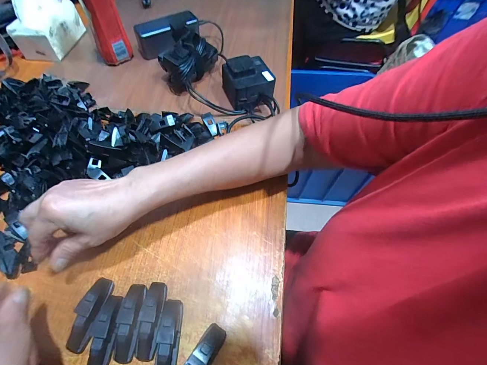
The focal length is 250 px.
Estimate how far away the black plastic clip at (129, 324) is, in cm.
26.6
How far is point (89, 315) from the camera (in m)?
0.262
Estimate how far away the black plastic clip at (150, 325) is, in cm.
26.6
